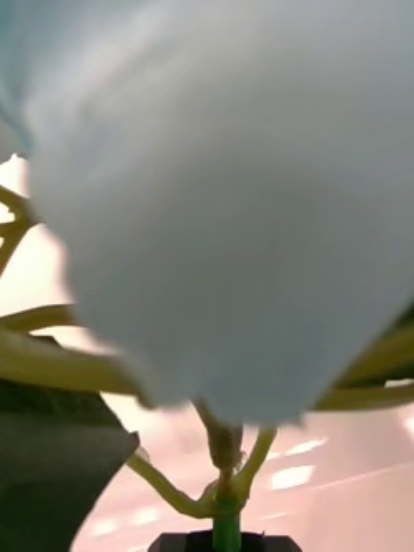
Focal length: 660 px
**Question:** Is the separation between point x=147, y=524 and the camera under 7.5 inches?
**Answer:** No

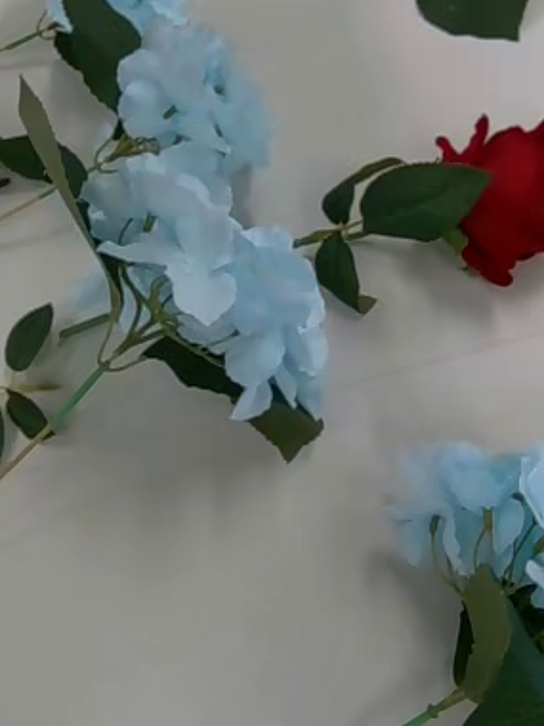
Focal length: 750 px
**Question:** Is the separation between point x=502, y=255 and the camera under 12 inches?
**Answer:** No

